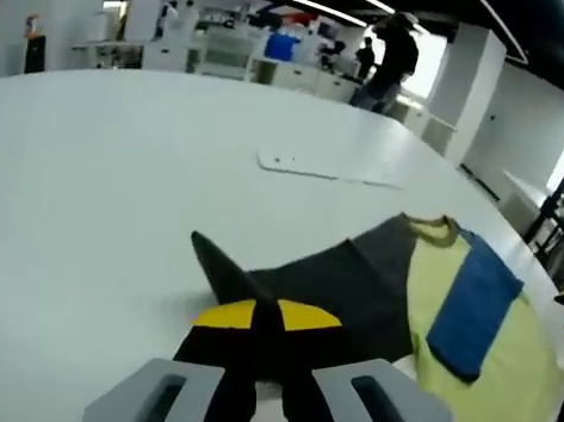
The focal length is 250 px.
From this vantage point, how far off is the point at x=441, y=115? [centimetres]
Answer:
347.5 cm
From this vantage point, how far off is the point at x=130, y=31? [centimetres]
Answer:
139.8 cm
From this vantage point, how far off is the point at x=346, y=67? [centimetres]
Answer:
319.9 cm
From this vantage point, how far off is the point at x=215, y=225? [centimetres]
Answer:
24.8 cm
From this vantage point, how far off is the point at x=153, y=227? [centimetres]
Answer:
22.0 cm
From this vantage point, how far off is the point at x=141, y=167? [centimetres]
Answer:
28.3 cm
